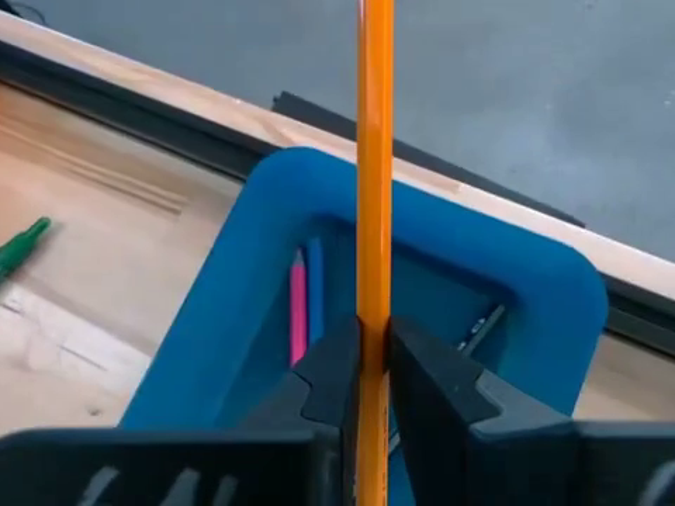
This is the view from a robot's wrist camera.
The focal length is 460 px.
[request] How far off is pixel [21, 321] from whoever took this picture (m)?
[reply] 0.223
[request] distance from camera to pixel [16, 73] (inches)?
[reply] 10.0
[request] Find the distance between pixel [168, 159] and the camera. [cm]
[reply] 24.1
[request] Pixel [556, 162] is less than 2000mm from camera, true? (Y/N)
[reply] Y
